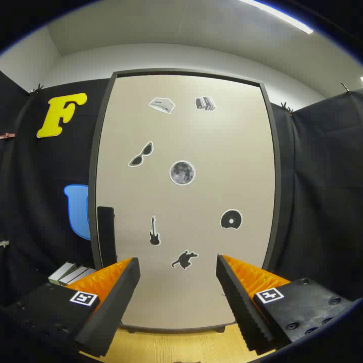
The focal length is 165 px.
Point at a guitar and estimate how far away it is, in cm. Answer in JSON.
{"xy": [152, 234], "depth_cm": 29.1}
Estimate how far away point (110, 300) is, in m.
0.073
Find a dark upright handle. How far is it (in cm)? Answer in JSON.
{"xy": [107, 236], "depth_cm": 27.1}
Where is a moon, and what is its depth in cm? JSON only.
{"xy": [182, 173], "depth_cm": 29.6}
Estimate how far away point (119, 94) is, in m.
0.291
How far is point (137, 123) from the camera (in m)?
0.293
